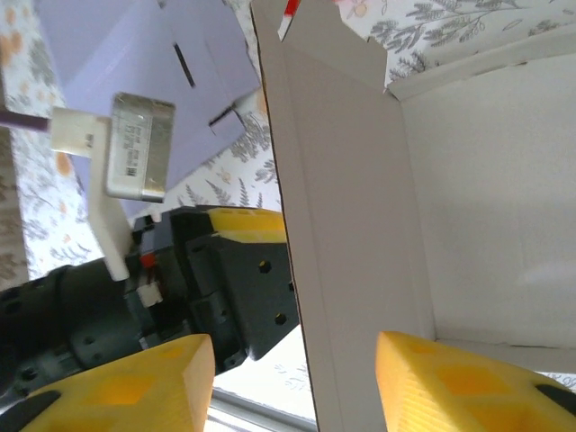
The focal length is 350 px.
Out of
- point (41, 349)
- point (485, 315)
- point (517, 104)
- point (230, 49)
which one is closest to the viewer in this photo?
point (41, 349)

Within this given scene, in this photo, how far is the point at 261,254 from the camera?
152mm

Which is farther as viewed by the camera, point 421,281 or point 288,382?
point 288,382

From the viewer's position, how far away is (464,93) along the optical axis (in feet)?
0.798

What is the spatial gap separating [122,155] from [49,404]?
9.9cm

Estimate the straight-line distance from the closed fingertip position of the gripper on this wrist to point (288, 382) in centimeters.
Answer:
28.9

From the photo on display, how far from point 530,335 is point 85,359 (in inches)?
10.73

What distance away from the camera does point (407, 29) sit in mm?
256

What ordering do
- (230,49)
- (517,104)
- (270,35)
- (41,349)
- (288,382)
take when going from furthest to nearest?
(288,382) → (230,49) → (517,104) → (41,349) → (270,35)

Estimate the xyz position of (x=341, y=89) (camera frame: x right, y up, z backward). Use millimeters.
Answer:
(25, 63, -174)

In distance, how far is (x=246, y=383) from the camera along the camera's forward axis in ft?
1.245

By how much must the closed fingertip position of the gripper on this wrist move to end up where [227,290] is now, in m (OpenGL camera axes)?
(-0.029, 0.003, -0.059)

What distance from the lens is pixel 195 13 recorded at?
1.102 ft

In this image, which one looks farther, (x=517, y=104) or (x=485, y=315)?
(x=485, y=315)

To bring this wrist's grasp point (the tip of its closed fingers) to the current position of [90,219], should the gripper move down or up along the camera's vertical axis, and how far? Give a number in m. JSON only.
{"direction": "up", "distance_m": 0.034}

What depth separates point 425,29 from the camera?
25.0cm

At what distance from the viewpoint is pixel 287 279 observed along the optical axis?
0.522ft

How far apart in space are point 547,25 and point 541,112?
5.2 cm

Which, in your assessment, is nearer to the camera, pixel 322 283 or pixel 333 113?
pixel 322 283

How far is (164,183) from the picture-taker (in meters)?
0.145

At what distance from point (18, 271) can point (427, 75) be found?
74.5cm

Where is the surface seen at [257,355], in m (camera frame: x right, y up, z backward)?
(-0.015, -0.064, -0.161)

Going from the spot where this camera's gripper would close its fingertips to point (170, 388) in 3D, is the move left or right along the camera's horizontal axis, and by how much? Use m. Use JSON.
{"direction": "left", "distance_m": 0.023}

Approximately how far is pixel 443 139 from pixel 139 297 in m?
0.224

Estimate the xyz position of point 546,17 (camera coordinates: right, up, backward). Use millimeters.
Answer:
(159, 123, -216)

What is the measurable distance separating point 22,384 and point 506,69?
0.315 metres

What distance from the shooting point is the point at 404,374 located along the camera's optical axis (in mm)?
72
